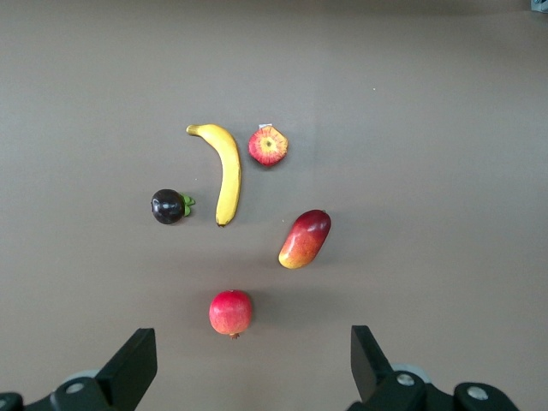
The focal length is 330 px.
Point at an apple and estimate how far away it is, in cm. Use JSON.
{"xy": [267, 145], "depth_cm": 56.4}
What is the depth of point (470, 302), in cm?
65.1
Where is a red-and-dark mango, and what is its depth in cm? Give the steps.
Pixel: (306, 239)
Edges: (291, 268), (320, 209)
Size in the image = √((320 − 291)² + (268 − 209)²) = 66 px
Physical size ≈ 11.6 cm
Distance = focal length × physical size ÷ size in the image = 330 × 11.6 ÷ 66 = 58.0 cm
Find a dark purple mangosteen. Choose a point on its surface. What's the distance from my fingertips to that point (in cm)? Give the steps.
Where the fingertips would meet: at (255, 334), depth ≈ 16.4 cm
Dark purple mangosteen: at (169, 206), depth ≈ 57.3 cm
Ahead = object depth − fingertip depth = 57.3 − 16.4 = 40.9 cm
Right of the fingertips ≈ -17.5 cm
Down from the fingertips ≈ -6.6 cm
Straight-line distance = √(ahead² + right² + down²) = √(40.9² + (-17.5)² + (-6.6)²) = 45.0 cm
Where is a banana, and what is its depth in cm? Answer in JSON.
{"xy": [224, 171], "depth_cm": 59.1}
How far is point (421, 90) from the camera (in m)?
0.613
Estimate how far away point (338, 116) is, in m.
0.615
